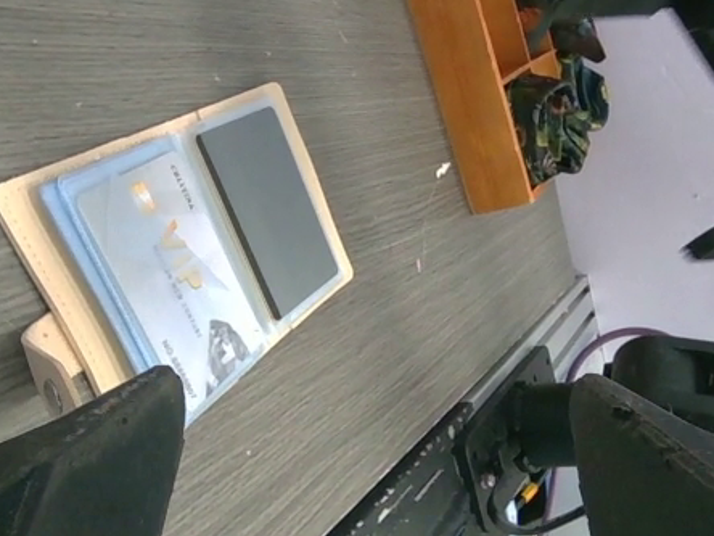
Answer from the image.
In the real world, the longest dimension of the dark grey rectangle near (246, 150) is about 84mm.
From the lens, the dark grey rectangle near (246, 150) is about 303mm away.
